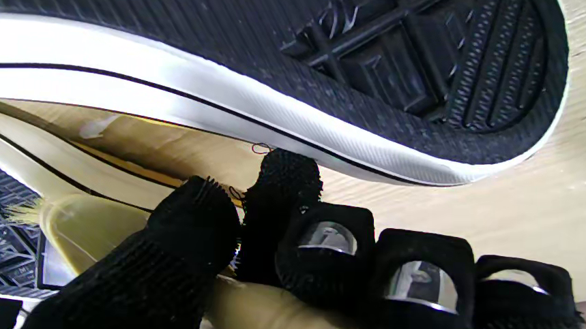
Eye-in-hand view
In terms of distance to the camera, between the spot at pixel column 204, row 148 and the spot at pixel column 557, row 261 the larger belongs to the spot at pixel column 557, row 261.
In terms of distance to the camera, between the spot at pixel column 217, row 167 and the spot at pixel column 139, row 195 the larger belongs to the spot at pixel column 217, row 167.
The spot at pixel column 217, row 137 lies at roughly 18.9 cm from the camera.
